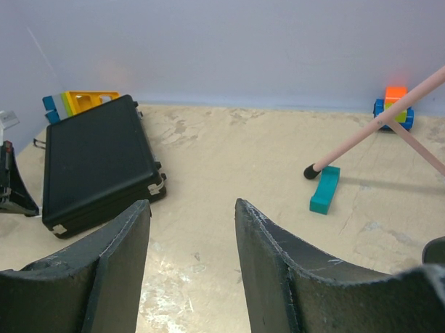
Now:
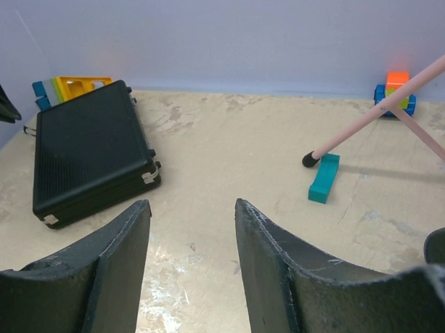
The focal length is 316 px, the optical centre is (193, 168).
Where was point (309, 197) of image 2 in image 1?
[311, 208]
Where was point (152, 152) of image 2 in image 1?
[158, 164]
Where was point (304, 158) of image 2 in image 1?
[305, 170]
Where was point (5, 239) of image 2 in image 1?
[14, 249]
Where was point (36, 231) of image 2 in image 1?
[45, 240]
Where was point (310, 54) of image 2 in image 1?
[310, 70]
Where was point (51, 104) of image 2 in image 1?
[61, 117]
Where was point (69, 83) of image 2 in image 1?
[78, 98]
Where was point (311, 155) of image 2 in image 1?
[312, 167]
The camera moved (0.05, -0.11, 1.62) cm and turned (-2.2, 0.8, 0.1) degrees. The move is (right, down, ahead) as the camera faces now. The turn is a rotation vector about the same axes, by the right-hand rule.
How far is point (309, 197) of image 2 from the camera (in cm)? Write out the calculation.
Match in image 1: (311, 208)
Lens distortion: small
Without the rotation = (311, 208) rotated by (2.2, -0.8, -0.1) degrees = (306, 195)
Parallax in x = 306 − 309 = -3 px, too small to triangulate
Depth ≈ 45.0 cm
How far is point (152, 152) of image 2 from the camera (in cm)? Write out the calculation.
Match in image 1: (158, 164)
Lens distortion: small
Without the rotation = (158, 164) rotated by (2.2, -0.8, -0.1) degrees = (153, 152)
Parallax in x = 153 − 152 = 1 px, too small to triangulate
Depth ≈ 53.1 cm
